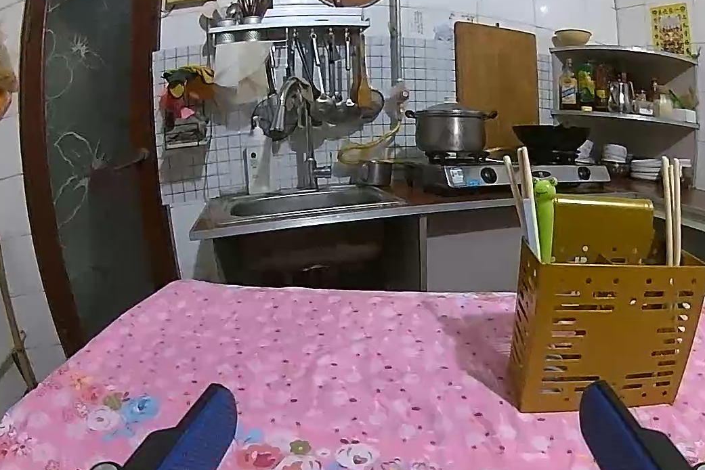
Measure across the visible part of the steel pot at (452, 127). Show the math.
Real size ≈ 23.6 cm
Edge pixels: (415, 132), (485, 130)
Size in the image = √((485 - 415)² + (132 - 130)²) = 70 px
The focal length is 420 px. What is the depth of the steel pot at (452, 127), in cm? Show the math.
Distance = focal length × real size / size in the image = 420 × 23.6 / 70 = 141.6 cm
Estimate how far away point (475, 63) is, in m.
1.628
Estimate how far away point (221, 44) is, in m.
1.160
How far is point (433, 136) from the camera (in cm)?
134.3
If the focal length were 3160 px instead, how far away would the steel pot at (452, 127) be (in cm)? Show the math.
Distance = focal length × real size / size in the image = 3160 × 23.6 / 70 = 1065.4 cm
